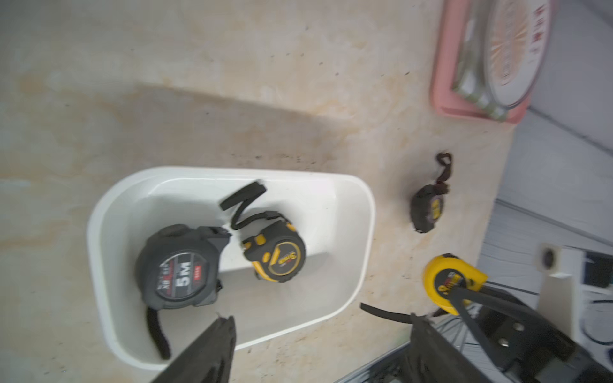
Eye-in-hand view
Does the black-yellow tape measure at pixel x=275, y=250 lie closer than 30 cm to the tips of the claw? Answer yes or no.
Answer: Yes.
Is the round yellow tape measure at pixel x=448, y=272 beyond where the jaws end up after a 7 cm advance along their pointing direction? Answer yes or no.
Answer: Yes.
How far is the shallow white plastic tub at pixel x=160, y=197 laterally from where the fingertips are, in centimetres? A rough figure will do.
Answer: It comes to 14 cm to the left.
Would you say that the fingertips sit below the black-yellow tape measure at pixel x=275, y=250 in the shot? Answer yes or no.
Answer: Yes.
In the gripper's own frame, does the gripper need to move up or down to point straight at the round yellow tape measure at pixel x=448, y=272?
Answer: The gripper should go down.
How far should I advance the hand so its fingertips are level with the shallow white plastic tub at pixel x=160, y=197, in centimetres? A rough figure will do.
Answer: 12 cm ahead.
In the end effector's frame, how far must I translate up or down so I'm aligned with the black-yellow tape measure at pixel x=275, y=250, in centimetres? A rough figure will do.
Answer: Shift 6 cm down.
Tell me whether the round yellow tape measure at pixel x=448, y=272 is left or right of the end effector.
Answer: Right, as far as I can tell.
